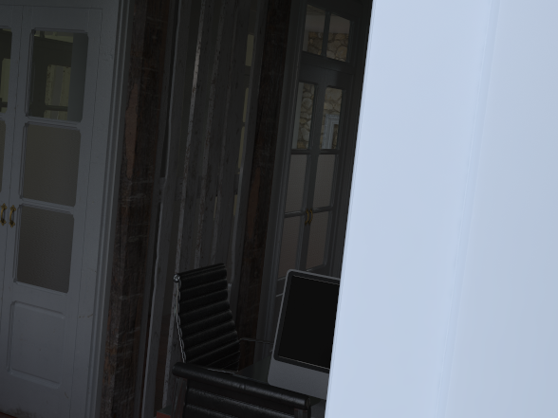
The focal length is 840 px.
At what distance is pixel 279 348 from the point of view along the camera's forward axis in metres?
2.99

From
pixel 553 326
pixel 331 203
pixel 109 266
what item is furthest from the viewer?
pixel 331 203

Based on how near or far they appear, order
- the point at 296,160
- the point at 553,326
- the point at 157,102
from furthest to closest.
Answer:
the point at 296,160 → the point at 157,102 → the point at 553,326

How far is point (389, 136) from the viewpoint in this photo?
1.21 feet

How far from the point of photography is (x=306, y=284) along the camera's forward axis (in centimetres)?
298

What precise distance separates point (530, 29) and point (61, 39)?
13.5 ft

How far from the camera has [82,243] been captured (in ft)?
13.8

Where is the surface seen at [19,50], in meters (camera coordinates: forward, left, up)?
(4.29, 1.35, 0.82)

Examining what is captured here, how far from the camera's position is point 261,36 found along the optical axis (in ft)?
15.5

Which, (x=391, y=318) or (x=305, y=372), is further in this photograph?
(x=305, y=372)

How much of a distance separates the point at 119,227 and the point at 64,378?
3.41 ft

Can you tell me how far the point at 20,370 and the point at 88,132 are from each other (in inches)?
53.3

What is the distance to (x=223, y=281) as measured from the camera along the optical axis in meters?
4.00

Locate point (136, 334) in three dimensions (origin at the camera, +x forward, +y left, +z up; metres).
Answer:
(3.92, 0.67, -0.59)

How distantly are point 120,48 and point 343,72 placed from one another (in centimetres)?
225

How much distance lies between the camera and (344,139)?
6.13 meters

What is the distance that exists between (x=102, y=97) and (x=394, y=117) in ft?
12.6

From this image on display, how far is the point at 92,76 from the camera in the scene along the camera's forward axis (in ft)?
13.5

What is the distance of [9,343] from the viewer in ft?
14.6

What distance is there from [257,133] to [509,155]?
4549mm

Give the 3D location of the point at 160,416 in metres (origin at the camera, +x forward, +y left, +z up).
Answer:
(2.80, 0.40, -0.70)

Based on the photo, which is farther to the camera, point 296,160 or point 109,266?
point 296,160

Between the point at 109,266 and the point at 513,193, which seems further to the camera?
the point at 109,266
